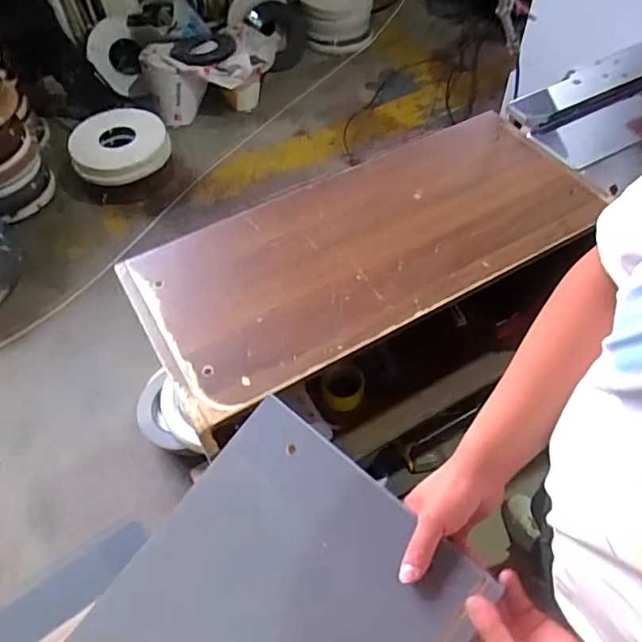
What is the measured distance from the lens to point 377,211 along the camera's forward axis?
3.164ft

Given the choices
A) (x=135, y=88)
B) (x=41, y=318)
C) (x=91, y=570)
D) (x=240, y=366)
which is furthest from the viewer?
(x=135, y=88)

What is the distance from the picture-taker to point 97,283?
1945mm

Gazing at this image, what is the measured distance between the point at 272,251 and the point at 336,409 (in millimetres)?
424

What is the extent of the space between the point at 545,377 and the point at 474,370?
2.371ft

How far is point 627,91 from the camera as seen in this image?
116.0cm

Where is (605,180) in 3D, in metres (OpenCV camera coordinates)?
(0.609, -0.300, 1.197)

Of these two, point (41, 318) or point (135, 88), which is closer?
point (41, 318)

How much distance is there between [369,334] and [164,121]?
197.9 cm

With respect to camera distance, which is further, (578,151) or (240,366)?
(578,151)

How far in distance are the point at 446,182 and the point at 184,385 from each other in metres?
0.588

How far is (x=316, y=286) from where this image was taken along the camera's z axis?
87.5 cm

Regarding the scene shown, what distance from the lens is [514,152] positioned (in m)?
1.063

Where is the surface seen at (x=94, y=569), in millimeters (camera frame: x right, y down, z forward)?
(-468, 514, 1157)

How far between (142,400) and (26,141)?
1.300 metres

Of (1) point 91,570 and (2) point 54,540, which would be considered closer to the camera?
(1) point 91,570

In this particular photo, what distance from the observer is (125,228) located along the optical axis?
242.5 cm

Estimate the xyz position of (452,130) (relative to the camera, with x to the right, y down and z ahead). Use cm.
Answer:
(26.5, -38.3, 112.4)

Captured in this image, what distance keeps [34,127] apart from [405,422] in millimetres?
2078

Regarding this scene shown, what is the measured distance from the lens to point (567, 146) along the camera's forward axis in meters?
1.184

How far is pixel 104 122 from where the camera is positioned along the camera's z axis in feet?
7.393

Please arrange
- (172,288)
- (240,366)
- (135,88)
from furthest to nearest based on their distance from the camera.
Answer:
(135,88)
(172,288)
(240,366)

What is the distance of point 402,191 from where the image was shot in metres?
0.992
